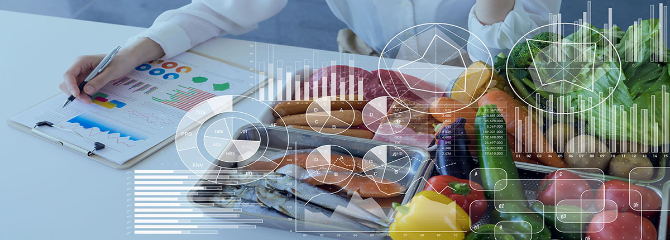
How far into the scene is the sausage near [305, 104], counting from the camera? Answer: 79cm
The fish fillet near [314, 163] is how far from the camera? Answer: 75cm
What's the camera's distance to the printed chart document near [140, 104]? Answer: 91cm
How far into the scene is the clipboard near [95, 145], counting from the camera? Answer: 81cm
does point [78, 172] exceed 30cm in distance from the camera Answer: Yep
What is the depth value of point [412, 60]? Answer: 80cm
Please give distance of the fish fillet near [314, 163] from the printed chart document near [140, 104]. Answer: 31cm
